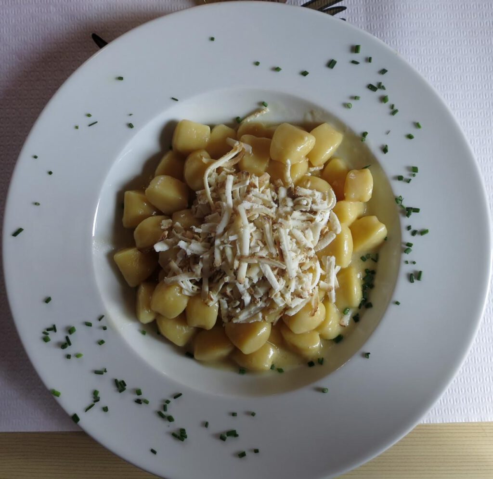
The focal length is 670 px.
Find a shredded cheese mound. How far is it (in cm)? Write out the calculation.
Location: (253, 245)
Edge pixels: (162, 227), (333, 258)
Span in pixels = √((333 - 162)² + (258 - 227)²) = 174 px
Physical span ≈ 10.1 cm
Depth = focal length · physical span / span in pixels = 670 · 10.1 / 174 = 38.9 cm
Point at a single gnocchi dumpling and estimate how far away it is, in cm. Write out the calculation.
Location: (248, 335)
Edge pixels: (226, 335), (268, 335)
Span in pixels = 268 - 226 = 42 px
Physical span ≈ 2.5 cm
Depth = focal length · physical span / span in pixels = 670 · 2.5 / 42 = 39.9 cm
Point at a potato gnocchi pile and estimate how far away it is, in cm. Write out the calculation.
Location: (250, 242)
Edge pixels: (138, 317), (367, 169)
Span in pixels = √((367 - 138)² + (317 - 169)²) = 273 px
Physical span ≈ 16.0 cm
Depth = focal length · physical span / span in pixels = 670 · 16.0 / 273 = 39.3 cm
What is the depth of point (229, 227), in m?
0.39
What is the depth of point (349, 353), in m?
0.40
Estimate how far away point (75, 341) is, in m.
0.38
